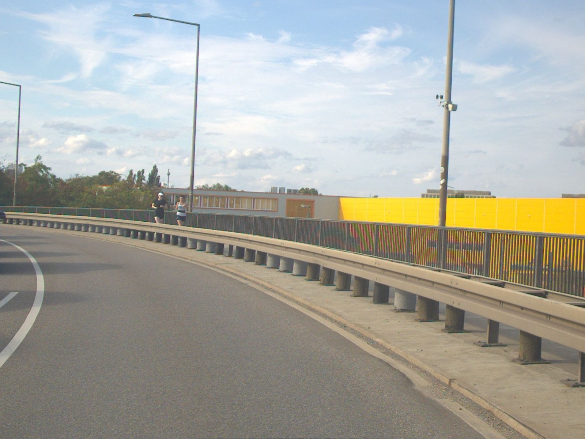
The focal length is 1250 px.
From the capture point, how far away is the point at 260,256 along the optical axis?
95.4 ft

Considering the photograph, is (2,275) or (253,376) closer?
(253,376)

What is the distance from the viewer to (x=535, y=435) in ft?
25.9

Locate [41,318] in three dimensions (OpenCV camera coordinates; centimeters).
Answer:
(-319, 125, 1594)

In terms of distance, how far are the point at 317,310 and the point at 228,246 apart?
1576 centimetres

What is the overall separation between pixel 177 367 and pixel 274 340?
2.48 metres

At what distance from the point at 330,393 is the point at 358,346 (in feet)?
10.3

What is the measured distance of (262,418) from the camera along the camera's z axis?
868cm

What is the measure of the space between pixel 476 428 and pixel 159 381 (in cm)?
318

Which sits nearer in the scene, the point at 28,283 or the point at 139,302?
the point at 139,302

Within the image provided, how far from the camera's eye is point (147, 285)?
859 inches

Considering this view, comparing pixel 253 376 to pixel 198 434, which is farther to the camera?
pixel 253 376

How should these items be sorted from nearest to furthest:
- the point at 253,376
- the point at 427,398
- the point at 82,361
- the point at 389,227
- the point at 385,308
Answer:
1. the point at 427,398
2. the point at 253,376
3. the point at 82,361
4. the point at 385,308
5. the point at 389,227

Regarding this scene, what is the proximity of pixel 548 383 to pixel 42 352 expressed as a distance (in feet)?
17.3

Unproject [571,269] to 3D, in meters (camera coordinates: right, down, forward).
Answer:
(4.01, 0.71, 18.04)

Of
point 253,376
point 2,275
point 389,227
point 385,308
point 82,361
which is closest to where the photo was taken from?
point 253,376

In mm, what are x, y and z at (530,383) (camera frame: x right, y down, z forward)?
(1868, 1277, 9851)

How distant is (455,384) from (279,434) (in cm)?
256

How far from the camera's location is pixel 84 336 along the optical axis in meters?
13.9

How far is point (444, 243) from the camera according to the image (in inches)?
965

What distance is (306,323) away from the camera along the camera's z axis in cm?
1537

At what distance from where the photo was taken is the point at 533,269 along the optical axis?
1962cm

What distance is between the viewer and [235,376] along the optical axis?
1075 centimetres
